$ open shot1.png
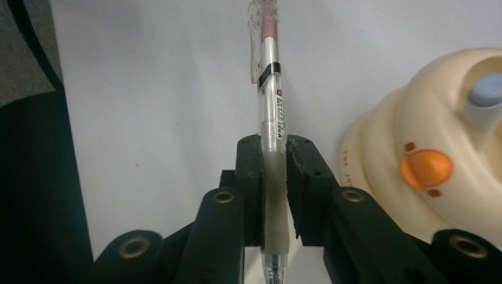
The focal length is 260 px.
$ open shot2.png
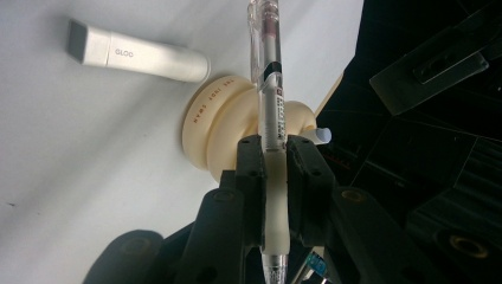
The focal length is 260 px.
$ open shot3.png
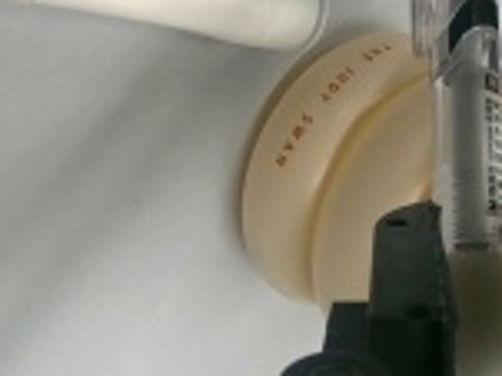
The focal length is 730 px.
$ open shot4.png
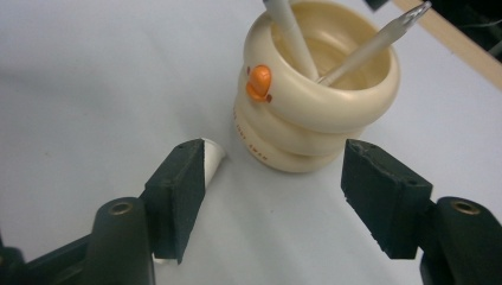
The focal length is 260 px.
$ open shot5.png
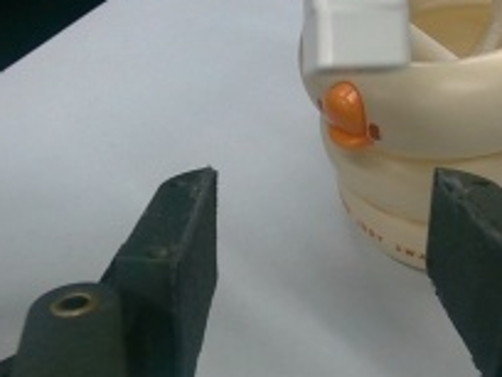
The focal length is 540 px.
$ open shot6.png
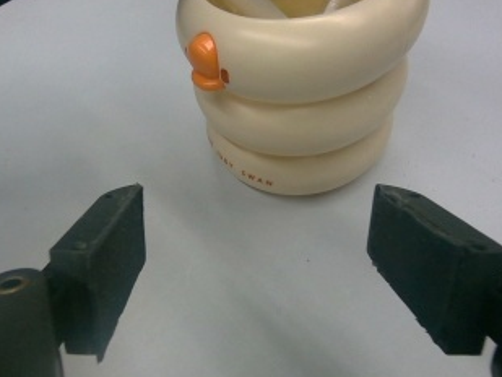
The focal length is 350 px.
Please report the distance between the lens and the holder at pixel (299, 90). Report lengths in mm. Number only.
128
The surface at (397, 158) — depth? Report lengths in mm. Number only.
203
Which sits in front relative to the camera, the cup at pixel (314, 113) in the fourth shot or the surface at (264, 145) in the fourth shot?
cup at pixel (314, 113) in the fourth shot
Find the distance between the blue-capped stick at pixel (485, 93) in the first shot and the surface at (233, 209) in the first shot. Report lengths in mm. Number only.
96
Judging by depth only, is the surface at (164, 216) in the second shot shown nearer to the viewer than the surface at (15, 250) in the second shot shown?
nope
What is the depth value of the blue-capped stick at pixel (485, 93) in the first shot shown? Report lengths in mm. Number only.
89
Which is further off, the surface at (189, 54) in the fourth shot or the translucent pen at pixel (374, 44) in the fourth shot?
surface at (189, 54) in the fourth shot
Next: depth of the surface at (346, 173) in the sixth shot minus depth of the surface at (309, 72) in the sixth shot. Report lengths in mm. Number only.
54
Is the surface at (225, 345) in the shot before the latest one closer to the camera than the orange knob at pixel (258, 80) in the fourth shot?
nope
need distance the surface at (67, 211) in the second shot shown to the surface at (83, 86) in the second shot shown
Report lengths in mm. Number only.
95
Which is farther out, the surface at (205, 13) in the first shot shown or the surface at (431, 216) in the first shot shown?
surface at (205, 13) in the first shot shown
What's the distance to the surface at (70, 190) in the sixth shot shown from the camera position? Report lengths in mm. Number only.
216
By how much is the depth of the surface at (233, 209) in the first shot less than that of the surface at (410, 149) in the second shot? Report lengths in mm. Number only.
1423
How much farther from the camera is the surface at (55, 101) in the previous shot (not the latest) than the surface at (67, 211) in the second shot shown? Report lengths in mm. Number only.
214
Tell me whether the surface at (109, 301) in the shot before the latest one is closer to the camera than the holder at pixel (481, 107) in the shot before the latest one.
yep
